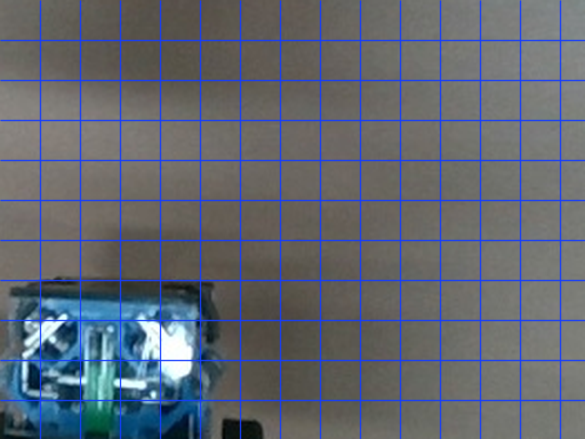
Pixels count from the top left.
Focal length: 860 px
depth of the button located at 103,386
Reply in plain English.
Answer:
The distance from the camera to the button located at 103,386 comes out to 14.7 cm.
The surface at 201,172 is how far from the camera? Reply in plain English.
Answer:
The estimated depth of the surface at 201,172 from the camera is 19.1 cm.
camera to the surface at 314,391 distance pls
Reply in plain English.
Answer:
In this image, the depth of the surface at 314,391 is roughly 21.1 cm.
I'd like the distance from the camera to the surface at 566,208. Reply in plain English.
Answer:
The surface at 566,208 is at a depth of 19.7 cm.
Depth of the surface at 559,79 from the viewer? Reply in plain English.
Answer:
Along the camera's viewing axis, the surface at 559,79 is 18.7 cm out.
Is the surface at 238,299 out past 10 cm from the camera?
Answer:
yep
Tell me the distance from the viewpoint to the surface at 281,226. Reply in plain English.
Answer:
From the look of it, the surface at 281,226 is 19.6 cm from the camera.
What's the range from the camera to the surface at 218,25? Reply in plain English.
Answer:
The surface at 218,25 is at a depth of 18.0 cm.
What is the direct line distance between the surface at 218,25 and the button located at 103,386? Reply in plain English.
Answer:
Between the surface at 218,25 and the button located at 103,386, the distance is 7.9 cm.
